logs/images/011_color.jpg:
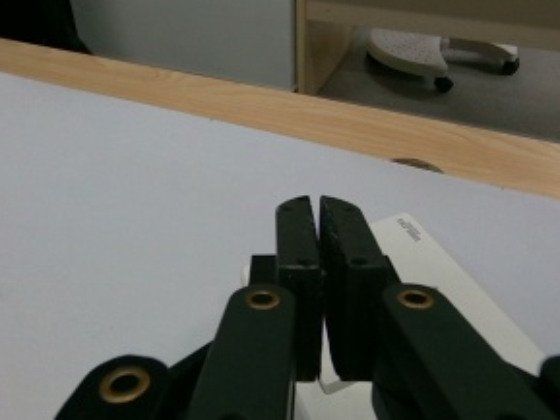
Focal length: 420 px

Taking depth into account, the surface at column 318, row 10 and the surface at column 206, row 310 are 51.2 inches apart.
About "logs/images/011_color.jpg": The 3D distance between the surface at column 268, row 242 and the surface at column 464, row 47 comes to 75.0 inches.
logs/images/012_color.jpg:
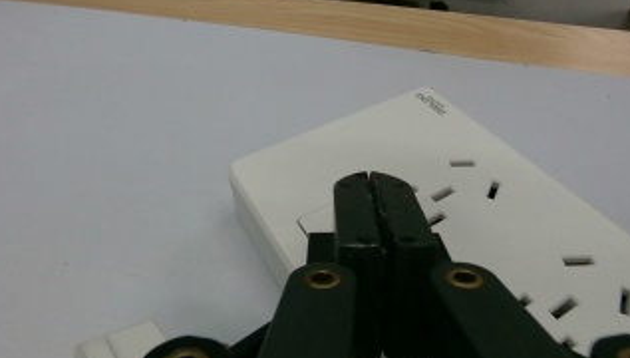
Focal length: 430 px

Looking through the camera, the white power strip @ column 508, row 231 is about 4.7 inches away.
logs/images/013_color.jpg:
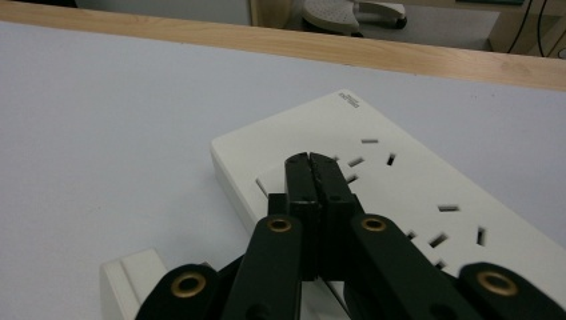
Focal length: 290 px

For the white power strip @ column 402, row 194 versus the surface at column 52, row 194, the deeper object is the surface at column 52, row 194.
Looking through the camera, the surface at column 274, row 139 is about 5.5 inches away.
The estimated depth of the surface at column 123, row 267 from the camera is 3.3 inches.
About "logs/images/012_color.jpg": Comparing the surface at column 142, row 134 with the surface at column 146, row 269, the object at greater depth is the surface at column 142, row 134.
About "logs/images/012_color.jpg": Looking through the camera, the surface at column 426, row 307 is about 2.7 inches away.
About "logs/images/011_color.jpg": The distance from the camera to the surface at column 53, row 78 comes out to 16.5 inches.
